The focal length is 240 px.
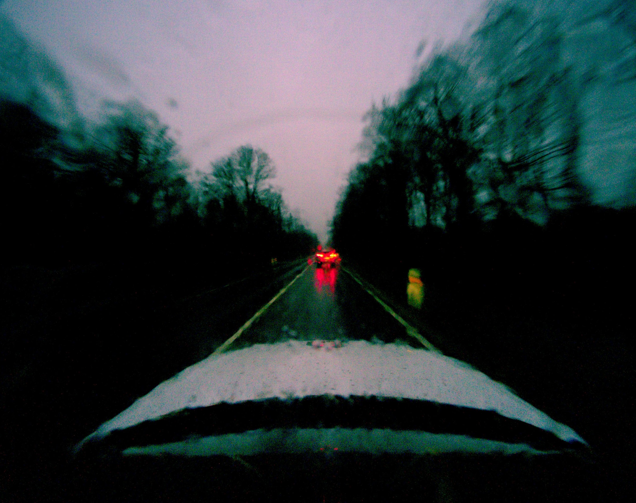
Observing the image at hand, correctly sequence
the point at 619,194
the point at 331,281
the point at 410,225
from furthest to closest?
1. the point at 410,225
2. the point at 331,281
3. the point at 619,194

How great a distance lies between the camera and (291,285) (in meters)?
11.2

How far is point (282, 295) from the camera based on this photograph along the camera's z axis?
28.9 feet

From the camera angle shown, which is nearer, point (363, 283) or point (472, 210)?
point (363, 283)

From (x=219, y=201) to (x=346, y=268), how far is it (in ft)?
68.0

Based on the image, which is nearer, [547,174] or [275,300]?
[275,300]

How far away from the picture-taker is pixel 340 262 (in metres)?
22.6

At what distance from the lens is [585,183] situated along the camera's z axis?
1039 centimetres

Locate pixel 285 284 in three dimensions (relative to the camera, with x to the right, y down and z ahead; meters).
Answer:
(-1.59, 1.47, 10.40)

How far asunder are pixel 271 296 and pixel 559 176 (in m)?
13.8

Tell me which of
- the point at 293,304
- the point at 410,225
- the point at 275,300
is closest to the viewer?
the point at 293,304

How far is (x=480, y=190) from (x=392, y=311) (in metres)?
13.7

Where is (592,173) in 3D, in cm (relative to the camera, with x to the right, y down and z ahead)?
(1174, -331, 1036)

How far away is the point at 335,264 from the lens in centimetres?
2253

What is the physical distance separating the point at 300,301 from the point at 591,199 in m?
14.7

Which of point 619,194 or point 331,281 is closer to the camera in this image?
point 619,194

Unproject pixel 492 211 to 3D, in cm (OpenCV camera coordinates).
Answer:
(1105, -251, 1549)

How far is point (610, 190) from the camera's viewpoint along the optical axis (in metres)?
10.8

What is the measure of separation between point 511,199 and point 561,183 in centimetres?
222

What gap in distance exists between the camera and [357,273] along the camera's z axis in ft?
54.0

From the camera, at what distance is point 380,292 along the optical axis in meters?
8.74

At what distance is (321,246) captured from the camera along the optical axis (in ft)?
73.9

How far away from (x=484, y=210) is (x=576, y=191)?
4385 millimetres
